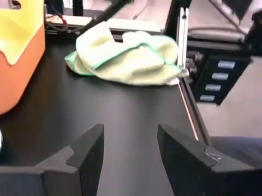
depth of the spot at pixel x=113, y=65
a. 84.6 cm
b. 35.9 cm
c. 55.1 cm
b
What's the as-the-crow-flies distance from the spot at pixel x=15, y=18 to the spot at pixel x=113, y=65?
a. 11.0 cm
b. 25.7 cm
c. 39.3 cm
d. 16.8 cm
b
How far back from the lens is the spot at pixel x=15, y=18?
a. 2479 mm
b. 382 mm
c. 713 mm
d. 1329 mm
b
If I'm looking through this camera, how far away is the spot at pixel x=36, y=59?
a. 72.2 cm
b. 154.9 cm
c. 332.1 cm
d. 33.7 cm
d
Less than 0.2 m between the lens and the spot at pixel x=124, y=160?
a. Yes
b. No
b
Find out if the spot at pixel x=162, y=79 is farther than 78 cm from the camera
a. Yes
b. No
b
